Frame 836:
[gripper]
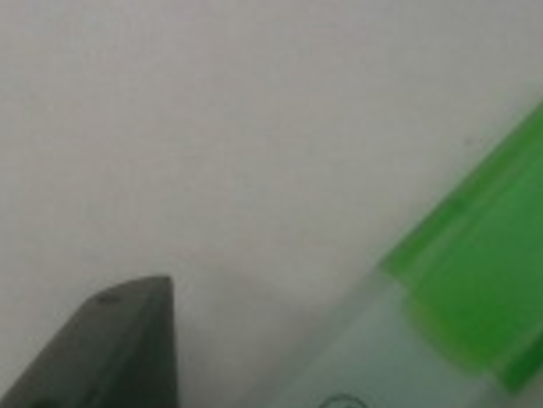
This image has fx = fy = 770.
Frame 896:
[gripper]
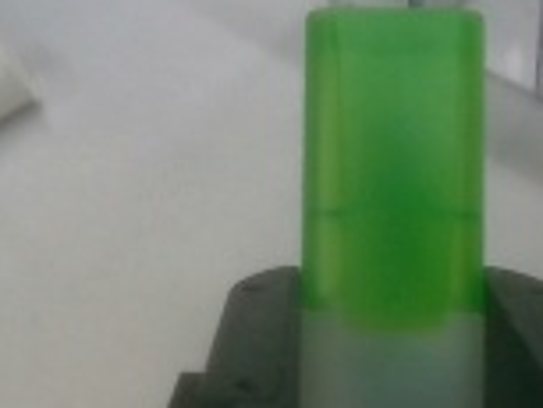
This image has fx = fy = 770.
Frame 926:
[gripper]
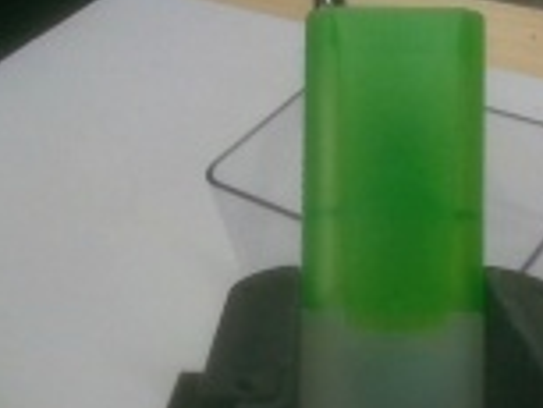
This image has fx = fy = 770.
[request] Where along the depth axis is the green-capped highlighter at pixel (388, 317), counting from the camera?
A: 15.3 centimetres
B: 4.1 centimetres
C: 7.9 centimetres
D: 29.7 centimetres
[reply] C
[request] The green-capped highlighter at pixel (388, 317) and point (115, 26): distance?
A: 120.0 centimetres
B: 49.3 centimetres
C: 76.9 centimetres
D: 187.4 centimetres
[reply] B
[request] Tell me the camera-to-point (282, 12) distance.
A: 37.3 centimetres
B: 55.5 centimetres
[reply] B
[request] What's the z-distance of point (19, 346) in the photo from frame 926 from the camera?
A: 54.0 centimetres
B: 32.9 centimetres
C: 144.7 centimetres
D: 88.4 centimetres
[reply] B
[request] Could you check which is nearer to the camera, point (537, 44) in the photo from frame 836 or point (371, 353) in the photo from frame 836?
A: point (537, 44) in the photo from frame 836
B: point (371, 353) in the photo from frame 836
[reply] B
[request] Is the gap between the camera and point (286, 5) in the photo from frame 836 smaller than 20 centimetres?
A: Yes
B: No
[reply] A
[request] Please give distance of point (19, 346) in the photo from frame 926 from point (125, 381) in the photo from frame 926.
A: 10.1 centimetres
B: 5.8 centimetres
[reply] B
